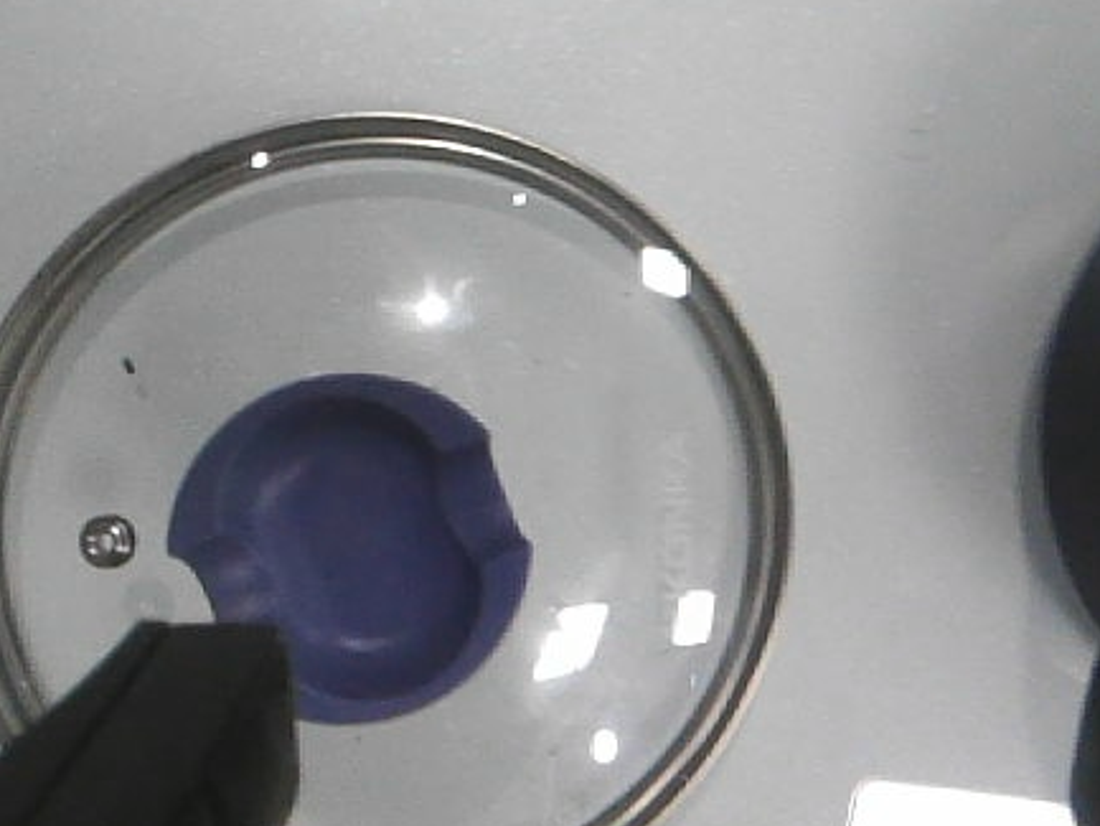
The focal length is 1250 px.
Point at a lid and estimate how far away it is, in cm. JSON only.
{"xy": [377, 387], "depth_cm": 21.4}
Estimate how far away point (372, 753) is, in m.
0.271
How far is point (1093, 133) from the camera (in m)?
0.292
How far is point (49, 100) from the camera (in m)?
0.264
